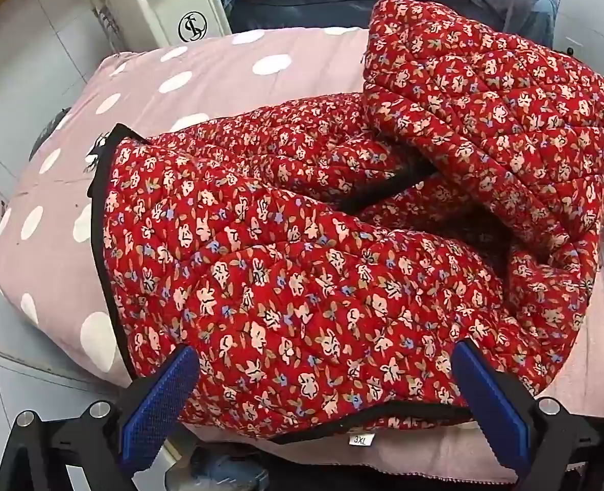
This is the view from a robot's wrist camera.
closer one? point [139, 393] / point [380, 199]
Point [139, 393]
Point [249, 93] from point [89, 280], distance (centimeters)?
37.0 cm
What's the depth to point [333, 204] (centimeters)?
28.4 cm
Distance of point [333, 204] relative to point [396, 193] (centimeters)?
5.9 cm
